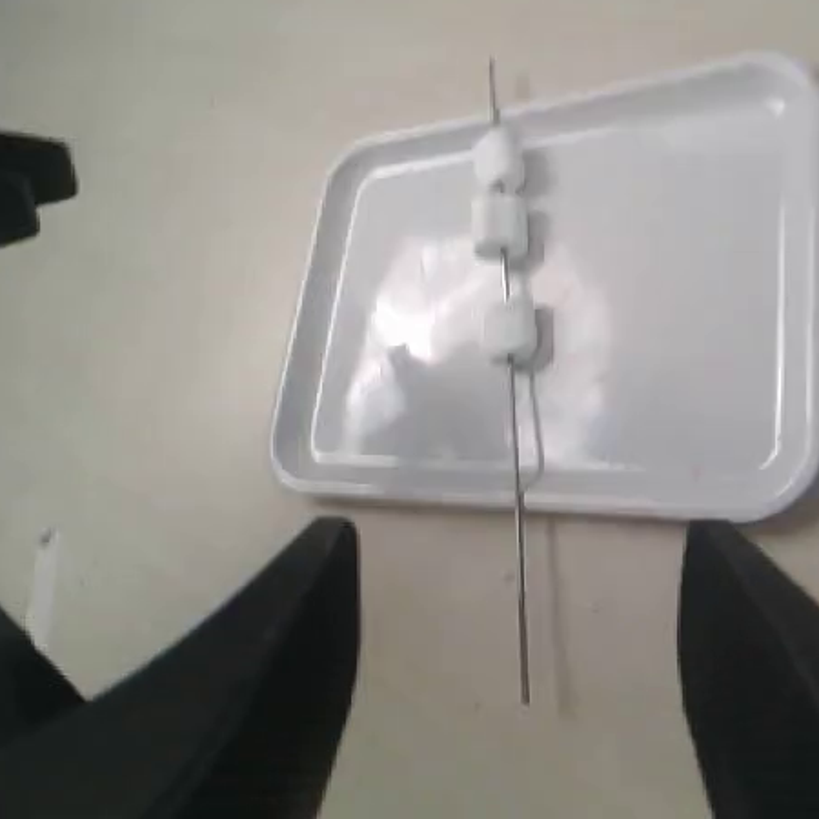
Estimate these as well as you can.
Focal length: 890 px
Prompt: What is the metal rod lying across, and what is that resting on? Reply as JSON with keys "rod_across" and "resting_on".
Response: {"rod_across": "white tray", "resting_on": "pale surface"}

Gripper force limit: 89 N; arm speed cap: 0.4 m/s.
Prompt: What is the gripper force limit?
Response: The gripper force limit is 89 N.

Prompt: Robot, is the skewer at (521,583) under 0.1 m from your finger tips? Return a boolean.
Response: false

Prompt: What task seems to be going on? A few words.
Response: threading white pieces onto a skewer

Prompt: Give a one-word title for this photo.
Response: Skewering

